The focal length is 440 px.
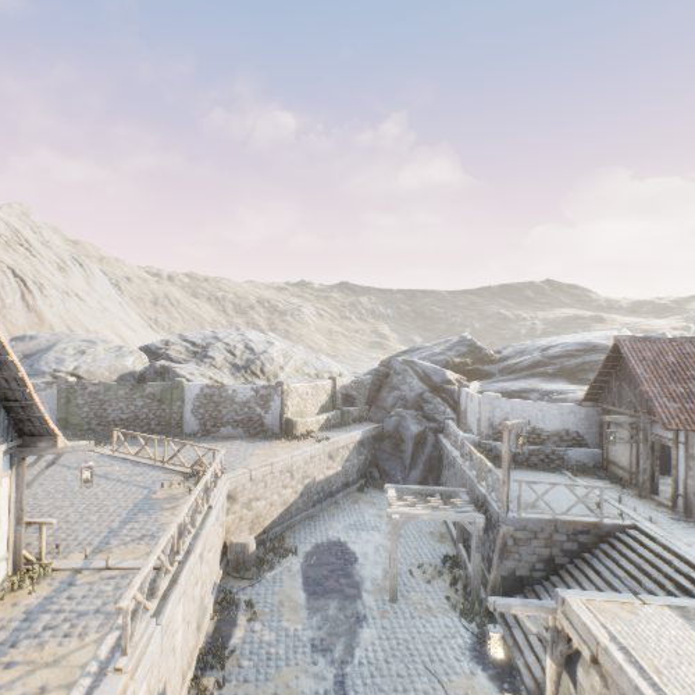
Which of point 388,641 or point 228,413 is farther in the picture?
point 228,413

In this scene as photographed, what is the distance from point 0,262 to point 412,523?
185 ft

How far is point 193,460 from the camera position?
1866 cm

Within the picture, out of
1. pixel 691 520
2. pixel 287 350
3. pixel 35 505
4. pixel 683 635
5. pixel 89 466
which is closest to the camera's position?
pixel 683 635

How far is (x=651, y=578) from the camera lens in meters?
12.4

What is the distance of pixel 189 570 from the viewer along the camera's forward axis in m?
10.6

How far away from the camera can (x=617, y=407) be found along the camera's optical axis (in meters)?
18.8

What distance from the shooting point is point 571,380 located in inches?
1291

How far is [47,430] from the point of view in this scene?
939 cm

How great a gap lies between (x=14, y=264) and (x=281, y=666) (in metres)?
59.6

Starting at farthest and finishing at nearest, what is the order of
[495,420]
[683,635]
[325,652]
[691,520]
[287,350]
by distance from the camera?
[287,350]
[495,420]
[691,520]
[325,652]
[683,635]

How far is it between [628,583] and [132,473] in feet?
56.5

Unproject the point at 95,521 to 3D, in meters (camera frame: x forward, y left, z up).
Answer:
(12.79, 7.44, -5.15)

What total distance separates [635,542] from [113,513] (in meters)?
16.0

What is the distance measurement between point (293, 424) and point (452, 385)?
40.9 ft

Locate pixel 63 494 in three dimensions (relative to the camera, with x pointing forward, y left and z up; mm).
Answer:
(14972, 9844, -5091)

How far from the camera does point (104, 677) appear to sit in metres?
6.73

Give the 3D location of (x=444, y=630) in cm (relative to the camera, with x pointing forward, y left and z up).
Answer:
(1389, -294, -871)

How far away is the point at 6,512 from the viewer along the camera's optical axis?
9218 millimetres

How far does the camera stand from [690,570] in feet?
38.9

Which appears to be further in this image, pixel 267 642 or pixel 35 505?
pixel 35 505

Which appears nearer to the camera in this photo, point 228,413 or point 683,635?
point 683,635

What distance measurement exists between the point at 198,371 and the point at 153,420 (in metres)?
5.11
